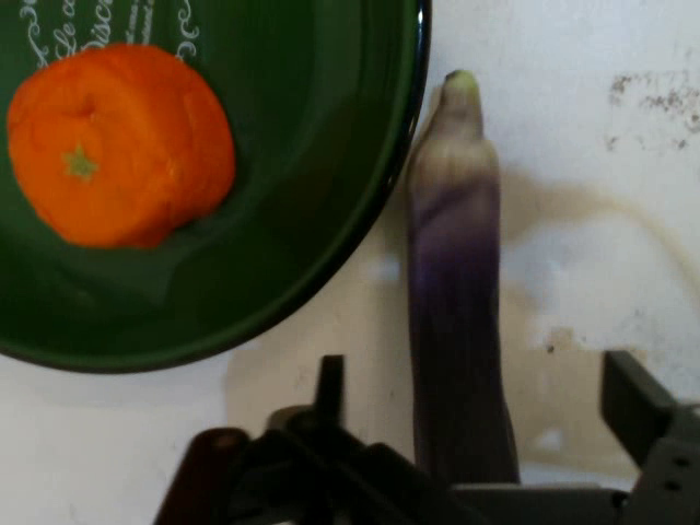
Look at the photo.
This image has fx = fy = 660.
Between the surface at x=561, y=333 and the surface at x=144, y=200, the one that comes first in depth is the surface at x=144, y=200.
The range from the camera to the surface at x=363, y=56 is 8.4 inches.
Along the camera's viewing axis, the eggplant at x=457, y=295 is 8.0 inches out.
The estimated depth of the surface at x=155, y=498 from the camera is 10.8 inches.
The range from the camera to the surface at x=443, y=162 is 7.9 inches.
